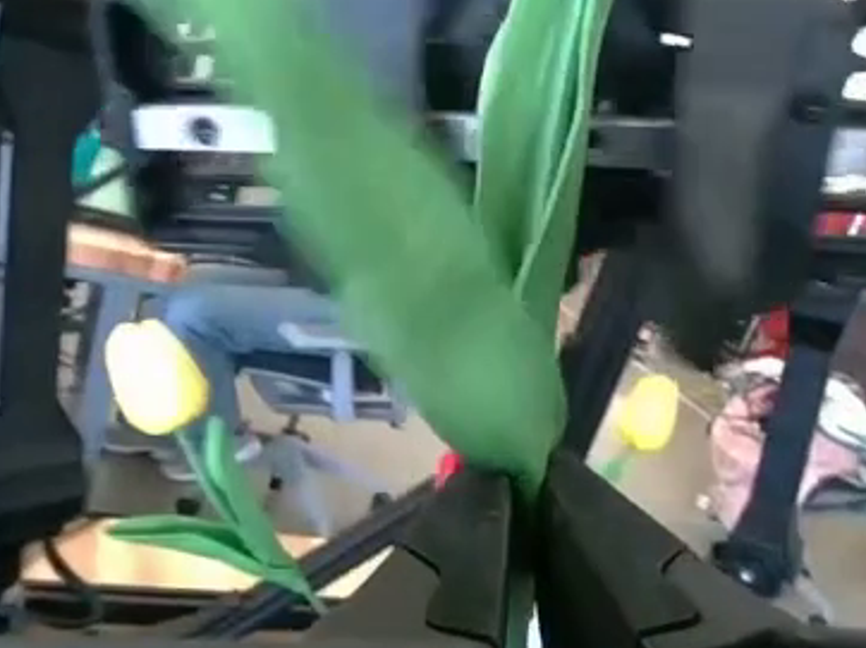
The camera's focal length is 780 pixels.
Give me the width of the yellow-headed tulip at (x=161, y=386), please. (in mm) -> 33 mm.
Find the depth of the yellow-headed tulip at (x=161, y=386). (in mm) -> 306 mm.
